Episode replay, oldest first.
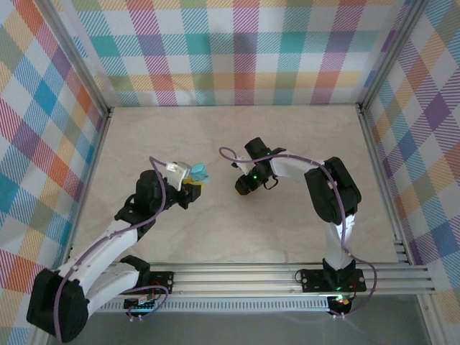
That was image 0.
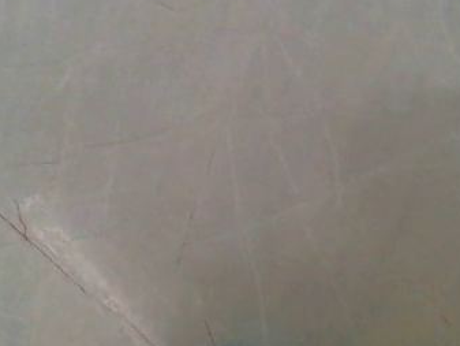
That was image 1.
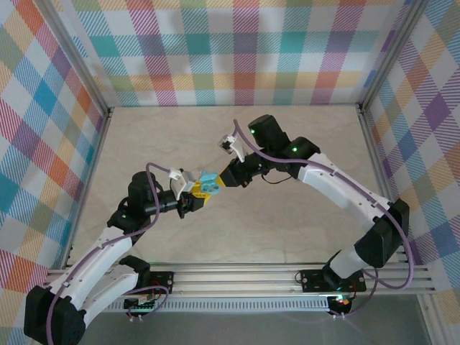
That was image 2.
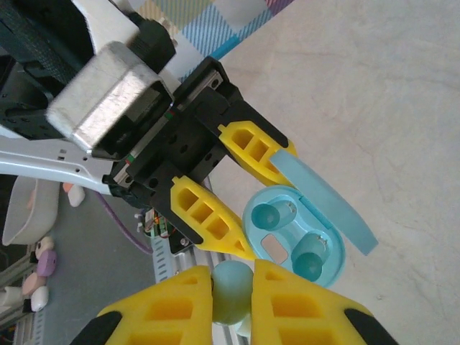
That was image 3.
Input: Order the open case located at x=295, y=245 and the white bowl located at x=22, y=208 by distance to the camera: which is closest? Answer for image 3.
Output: the open case
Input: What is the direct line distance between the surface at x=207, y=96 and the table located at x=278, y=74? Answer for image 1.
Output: 1.4 cm
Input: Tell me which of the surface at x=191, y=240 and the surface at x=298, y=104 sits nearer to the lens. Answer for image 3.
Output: the surface at x=191, y=240
